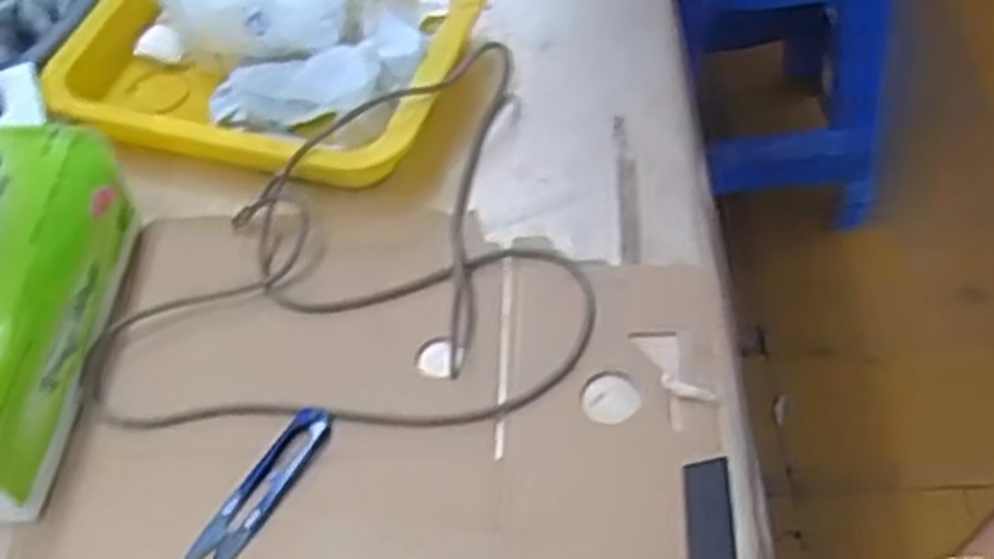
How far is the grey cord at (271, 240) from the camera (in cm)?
61.5
